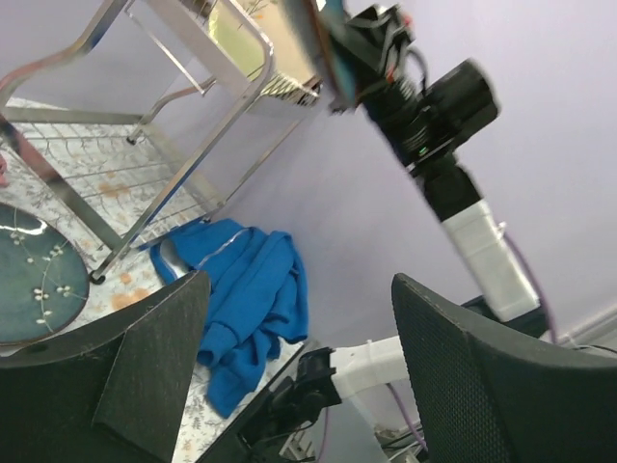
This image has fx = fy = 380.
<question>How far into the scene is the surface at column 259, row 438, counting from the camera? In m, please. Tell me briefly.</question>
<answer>0.583 metres or so.</answer>
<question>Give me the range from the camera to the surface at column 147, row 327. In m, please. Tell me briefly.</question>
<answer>That's 0.094 metres.</answer>
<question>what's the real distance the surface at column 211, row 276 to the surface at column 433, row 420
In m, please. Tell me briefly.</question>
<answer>Just about 0.625 metres.</answer>
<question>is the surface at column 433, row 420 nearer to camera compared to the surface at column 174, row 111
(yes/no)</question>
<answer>yes</answer>
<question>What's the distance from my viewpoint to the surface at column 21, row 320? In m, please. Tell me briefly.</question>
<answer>Depth: 0.426 metres.</answer>
